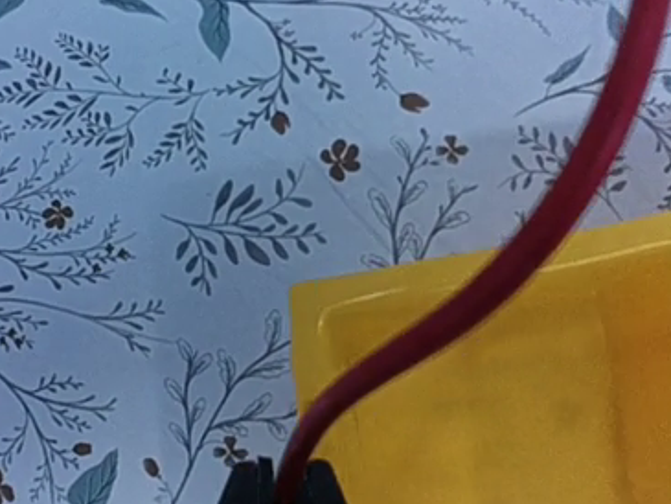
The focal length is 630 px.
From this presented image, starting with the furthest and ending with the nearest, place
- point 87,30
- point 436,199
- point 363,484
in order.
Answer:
point 87,30 > point 436,199 > point 363,484

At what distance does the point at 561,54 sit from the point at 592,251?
134mm

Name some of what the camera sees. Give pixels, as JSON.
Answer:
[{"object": "red wire", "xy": [580, 177]}]

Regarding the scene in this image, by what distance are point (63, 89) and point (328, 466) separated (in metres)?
0.25

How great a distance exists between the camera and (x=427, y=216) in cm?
24.6

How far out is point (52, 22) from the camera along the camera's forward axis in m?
0.28

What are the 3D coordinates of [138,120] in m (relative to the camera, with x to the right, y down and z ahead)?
(-0.088, -0.058, 0.267)

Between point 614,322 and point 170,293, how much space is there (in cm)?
17.4

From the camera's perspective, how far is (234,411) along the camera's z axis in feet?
0.77

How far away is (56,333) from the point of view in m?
0.25

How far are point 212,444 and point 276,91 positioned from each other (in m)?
0.15

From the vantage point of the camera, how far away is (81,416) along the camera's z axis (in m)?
0.24

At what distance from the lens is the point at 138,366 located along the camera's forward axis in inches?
9.54

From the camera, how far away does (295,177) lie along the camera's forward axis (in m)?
0.25

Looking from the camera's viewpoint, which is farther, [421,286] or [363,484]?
[363,484]

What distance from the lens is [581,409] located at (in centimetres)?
22.1

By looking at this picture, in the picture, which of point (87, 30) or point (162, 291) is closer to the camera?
point (162, 291)

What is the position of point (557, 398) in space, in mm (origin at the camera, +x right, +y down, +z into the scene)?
(83, 56, 223)
